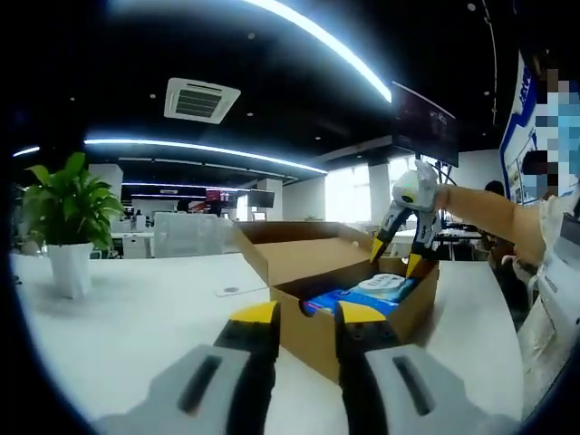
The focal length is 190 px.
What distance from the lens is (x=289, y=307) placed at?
0.205m

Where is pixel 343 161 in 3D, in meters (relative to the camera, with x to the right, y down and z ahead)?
(1.142, -1.676, 5.173)

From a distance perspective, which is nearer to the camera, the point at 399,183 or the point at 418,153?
the point at 399,183

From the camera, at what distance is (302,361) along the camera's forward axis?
0.631 feet

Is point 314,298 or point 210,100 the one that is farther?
point 210,100

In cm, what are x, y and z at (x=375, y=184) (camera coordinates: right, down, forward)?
(188.3, -94.8, 469.1)

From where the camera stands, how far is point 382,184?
178.76 inches

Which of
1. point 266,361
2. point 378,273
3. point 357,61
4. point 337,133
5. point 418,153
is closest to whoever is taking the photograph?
point 266,361

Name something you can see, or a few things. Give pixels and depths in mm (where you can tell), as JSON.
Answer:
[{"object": "box", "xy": [412, 304], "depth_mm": 191}, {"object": "potted plant", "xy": [63, 213]}, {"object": "white table", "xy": [135, 317]}]

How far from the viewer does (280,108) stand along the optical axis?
106.41 inches

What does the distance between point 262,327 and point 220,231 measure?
1215 mm

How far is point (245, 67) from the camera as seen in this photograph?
1653 millimetres

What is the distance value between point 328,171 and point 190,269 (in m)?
5.429

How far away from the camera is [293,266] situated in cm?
30.8

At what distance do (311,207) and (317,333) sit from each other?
5.474 metres

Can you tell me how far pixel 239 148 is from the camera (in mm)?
4009

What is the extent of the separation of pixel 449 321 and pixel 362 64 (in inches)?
86.14

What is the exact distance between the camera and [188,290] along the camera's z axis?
404mm
